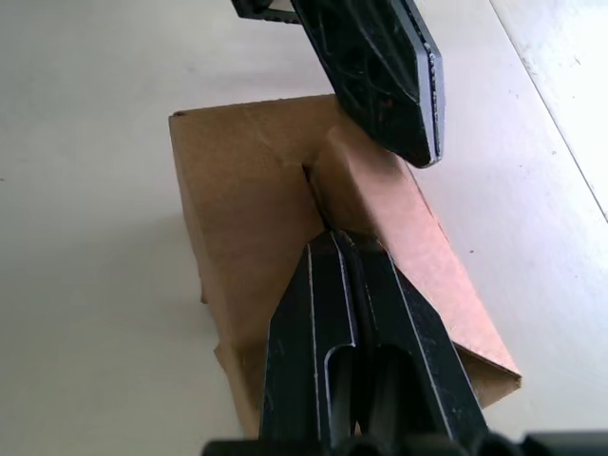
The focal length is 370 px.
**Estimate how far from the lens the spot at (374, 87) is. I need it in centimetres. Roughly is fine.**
10

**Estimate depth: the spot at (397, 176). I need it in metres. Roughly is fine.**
0.11

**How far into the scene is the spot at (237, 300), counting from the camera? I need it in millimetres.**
93

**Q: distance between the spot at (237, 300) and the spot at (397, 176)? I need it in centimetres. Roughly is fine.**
6

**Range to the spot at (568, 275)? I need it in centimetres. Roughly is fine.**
19

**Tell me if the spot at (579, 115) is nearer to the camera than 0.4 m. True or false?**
true

